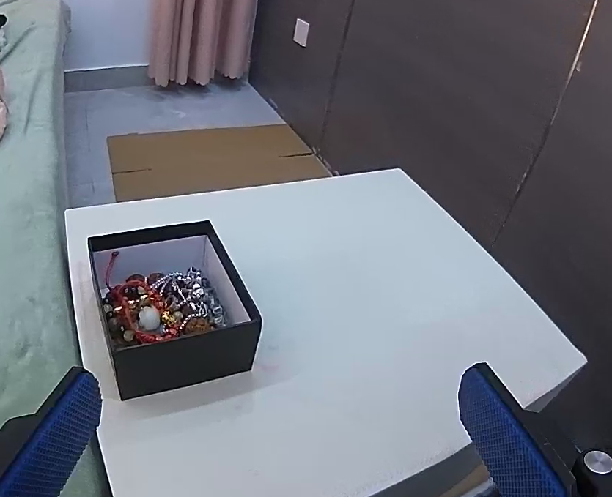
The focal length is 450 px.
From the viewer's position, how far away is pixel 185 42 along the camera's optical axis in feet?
5.322

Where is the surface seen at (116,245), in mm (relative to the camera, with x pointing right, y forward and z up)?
(-154, 345, 2)

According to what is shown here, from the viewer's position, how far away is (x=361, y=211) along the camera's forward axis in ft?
1.771

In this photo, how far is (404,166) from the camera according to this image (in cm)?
116.7

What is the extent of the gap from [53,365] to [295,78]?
1.507 metres

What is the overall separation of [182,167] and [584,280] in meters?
1.160

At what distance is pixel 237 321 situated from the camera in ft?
1.115

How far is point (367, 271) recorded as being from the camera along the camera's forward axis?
459 millimetres

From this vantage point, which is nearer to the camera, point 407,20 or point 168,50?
point 407,20

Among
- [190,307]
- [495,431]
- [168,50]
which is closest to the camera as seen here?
[495,431]

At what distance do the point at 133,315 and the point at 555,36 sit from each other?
84.4cm

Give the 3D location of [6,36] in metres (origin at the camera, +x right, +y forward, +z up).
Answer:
(-0.744, 0.856, 0.538)

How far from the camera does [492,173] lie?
2.973 feet

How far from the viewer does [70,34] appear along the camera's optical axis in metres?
1.504

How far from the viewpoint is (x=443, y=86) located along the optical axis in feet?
3.232

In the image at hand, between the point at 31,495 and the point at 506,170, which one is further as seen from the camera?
the point at 506,170

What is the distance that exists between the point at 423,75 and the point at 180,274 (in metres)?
0.902

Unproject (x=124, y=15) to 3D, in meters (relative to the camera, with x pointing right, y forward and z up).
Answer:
(-0.737, 1.570, 0.965)

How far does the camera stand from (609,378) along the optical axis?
2.268 feet

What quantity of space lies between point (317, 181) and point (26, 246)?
35.7cm

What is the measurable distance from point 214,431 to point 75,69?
183.6 centimetres

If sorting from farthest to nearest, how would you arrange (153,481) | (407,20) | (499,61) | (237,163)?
1. (237,163)
2. (407,20)
3. (499,61)
4. (153,481)

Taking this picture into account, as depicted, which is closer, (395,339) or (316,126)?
(395,339)
